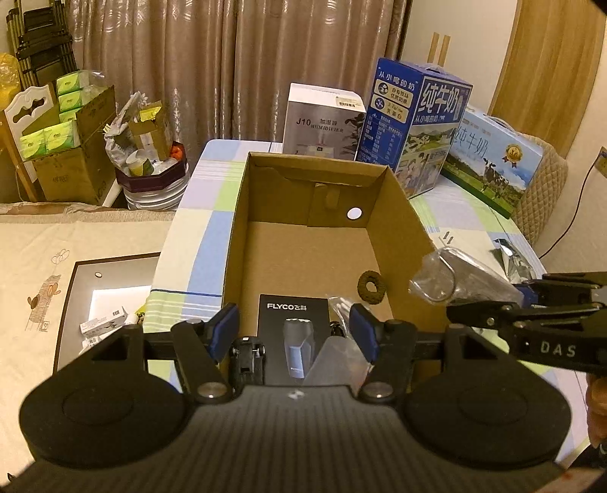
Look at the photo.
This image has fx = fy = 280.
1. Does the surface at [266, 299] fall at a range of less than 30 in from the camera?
yes
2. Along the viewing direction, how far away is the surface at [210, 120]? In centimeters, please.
About 145 cm.
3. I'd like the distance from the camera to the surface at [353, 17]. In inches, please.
About 42 in.
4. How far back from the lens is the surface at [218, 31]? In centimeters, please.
Somewhere near 108 cm.
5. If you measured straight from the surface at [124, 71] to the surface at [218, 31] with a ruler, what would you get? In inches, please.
It comes to 23 in.
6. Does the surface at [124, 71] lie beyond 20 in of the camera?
yes
